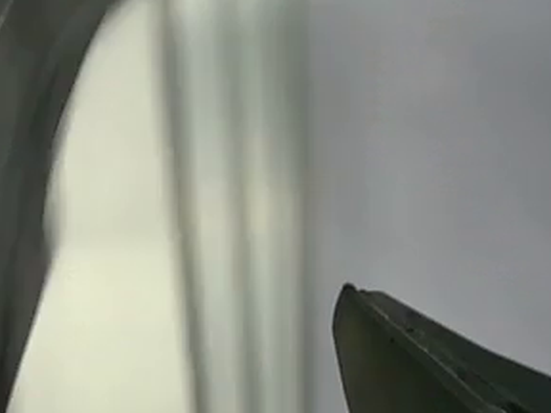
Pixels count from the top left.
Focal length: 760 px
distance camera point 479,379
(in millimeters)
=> 98 mm.
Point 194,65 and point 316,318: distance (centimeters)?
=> 13.5 cm.
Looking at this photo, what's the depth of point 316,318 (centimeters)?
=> 37.3 cm.
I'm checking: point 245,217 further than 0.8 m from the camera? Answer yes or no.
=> No.
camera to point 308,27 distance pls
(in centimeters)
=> 32.9 cm.
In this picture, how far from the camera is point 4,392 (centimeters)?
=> 34.4 cm.
